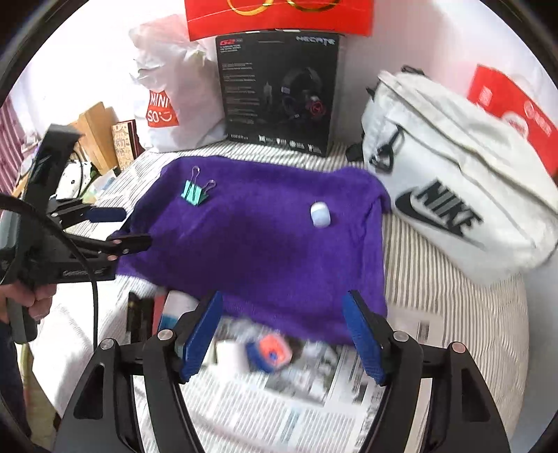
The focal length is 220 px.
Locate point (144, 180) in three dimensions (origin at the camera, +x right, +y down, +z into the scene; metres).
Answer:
(-0.281, -0.115, 0.357)

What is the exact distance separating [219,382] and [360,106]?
1.572ft

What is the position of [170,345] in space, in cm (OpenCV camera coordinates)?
(-4.5, 4.3, 6.8)

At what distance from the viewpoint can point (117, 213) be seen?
203mm

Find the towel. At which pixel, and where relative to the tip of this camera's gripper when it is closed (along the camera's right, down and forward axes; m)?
(265, 237), offset (-0.023, -0.036, 0.137)

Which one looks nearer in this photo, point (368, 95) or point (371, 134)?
point (371, 134)

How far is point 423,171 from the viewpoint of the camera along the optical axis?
21.6cm

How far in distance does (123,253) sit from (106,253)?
2.0 cm

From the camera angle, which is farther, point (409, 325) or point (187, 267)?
point (187, 267)

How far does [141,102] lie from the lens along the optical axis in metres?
0.309

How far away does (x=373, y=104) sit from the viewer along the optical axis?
24.2 centimetres

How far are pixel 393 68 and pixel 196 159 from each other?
388mm

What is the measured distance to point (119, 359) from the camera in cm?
5.8

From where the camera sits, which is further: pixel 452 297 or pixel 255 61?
pixel 255 61

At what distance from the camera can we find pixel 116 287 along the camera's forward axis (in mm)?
224

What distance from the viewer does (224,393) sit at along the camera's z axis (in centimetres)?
16.3

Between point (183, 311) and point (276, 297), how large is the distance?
0.097 meters

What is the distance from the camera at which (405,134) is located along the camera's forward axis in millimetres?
217
